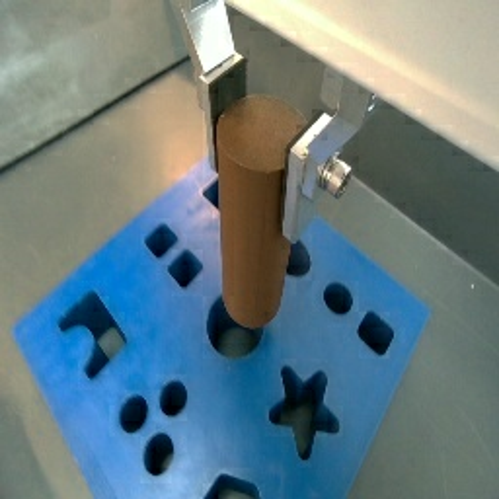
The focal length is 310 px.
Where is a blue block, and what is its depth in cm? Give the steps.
Pixel: (123, 355)
Edges: (61, 284), (371, 439)
Size in the image = √((371 − 61)² + (439 − 284)²) = 347 px
Real size ≈ 24.4 cm
Distance = focal length × real size ÷ size in the image = 310 × 24.4 ÷ 347 = 21.8 cm
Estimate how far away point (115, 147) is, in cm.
40.3
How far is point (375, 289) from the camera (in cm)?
24.4
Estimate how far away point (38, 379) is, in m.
0.208
